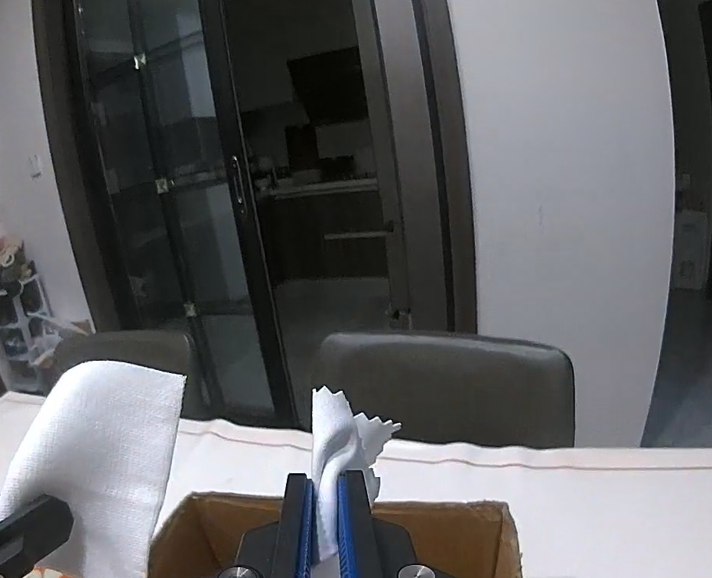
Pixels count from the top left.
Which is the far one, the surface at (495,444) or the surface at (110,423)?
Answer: surface at (495,444)
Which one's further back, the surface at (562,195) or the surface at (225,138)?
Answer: surface at (225,138)
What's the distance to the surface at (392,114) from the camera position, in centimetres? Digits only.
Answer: 141
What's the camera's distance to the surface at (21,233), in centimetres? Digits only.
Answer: 177
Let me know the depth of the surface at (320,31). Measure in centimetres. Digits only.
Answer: 309
